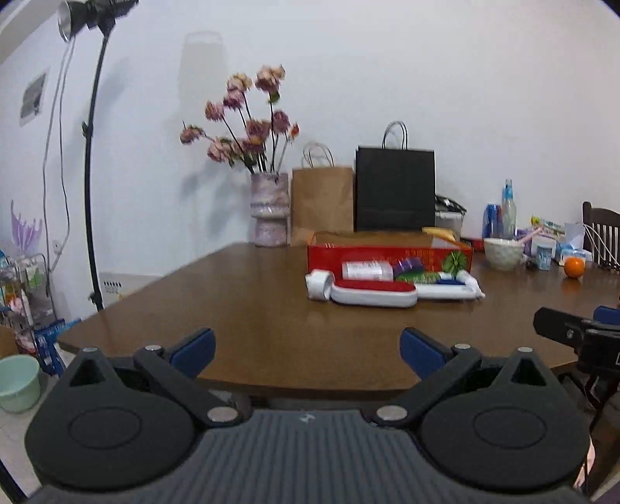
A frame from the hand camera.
Checking the brown bag at pixel column 322, row 206 against the white tape roll at pixel column 319, row 285, the farther from the camera turns out to be the brown bag.
As the crow flies, the spot at column 278, row 226 to the black bag at pixel column 395, row 190 is 15in.
Measured from the camera, the brown table at pixel column 252, row 310 is 16in away.
The image puts the light stand at pixel column 88, row 194 at a depth of 29in.
Of the black bag at pixel column 395, row 190 and the white bottle at pixel column 366, row 270, the one nearer the lens is the white bottle.
For the white-and-red case at pixel column 374, row 293 versus the red cardboard box at pixel column 390, row 256, closer to the camera is the white-and-red case.
The distance from the camera to the green-purple pack at pixel column 417, row 276 is 18in.
